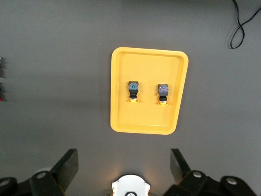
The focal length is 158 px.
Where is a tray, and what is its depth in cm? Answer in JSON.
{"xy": [142, 120], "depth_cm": 65.7}
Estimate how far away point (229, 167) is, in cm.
74.3
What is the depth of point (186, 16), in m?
0.517
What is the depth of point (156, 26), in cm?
52.8
